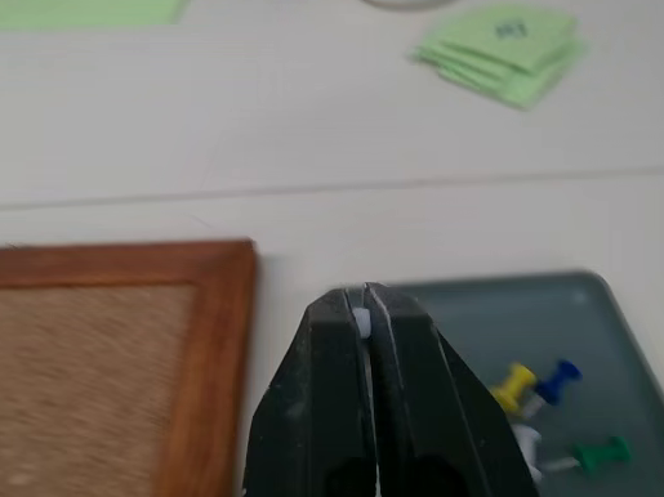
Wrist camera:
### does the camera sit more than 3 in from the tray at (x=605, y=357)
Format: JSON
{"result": true}

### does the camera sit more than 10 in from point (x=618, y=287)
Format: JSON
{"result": false}

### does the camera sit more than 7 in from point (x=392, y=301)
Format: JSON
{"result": false}

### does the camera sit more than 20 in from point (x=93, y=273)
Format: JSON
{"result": false}

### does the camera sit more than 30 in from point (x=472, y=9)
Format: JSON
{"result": false}

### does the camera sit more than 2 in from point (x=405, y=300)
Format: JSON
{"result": true}

